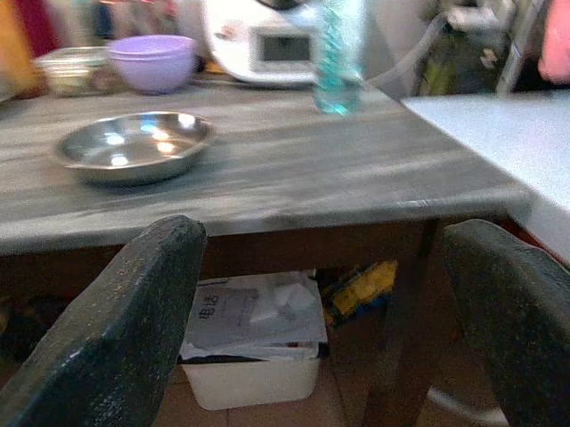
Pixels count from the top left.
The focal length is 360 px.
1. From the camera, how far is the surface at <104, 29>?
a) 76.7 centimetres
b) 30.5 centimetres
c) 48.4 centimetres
a
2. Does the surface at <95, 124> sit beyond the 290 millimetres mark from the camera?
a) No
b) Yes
b
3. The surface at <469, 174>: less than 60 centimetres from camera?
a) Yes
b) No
a
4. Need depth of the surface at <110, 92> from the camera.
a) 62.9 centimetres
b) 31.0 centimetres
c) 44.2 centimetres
a
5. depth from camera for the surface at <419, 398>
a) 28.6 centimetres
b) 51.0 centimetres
b
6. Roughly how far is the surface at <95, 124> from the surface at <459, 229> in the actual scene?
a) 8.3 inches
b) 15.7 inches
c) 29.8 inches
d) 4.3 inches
b
